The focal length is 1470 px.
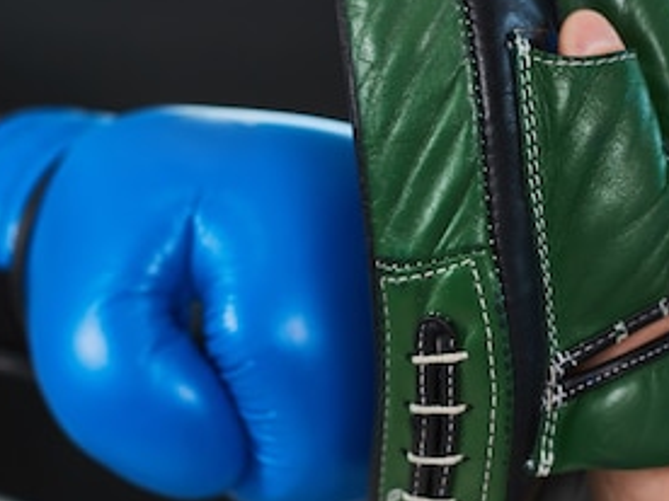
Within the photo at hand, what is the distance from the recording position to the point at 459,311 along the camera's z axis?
21.3 inches

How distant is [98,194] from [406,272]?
0.49 feet

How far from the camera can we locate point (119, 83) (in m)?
1.36

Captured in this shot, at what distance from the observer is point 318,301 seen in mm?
596

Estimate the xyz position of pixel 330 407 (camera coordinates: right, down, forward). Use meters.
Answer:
(0.00, 0.06, 0.60)

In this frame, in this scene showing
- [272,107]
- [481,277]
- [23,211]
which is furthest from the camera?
[272,107]

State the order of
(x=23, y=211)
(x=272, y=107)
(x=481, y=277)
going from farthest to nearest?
(x=272, y=107) > (x=23, y=211) > (x=481, y=277)

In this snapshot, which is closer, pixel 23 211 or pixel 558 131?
pixel 558 131

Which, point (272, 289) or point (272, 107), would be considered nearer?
point (272, 289)

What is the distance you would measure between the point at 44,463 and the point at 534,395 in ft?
3.23

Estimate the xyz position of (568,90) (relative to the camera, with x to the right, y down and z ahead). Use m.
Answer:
(0.09, -0.06, 0.54)

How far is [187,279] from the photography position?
619 mm

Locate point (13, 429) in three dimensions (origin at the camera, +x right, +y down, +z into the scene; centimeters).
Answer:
(-32, 18, 147)

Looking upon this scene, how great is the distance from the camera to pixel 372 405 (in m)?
0.62

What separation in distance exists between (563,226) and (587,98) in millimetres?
48

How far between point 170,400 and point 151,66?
0.79m

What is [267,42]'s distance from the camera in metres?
1.24

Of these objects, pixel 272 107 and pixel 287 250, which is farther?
pixel 272 107

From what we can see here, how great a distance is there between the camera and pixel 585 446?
0.57 metres

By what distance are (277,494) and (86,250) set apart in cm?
13

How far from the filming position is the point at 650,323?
57cm

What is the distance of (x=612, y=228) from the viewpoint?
1.81ft

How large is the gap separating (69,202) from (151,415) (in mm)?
103
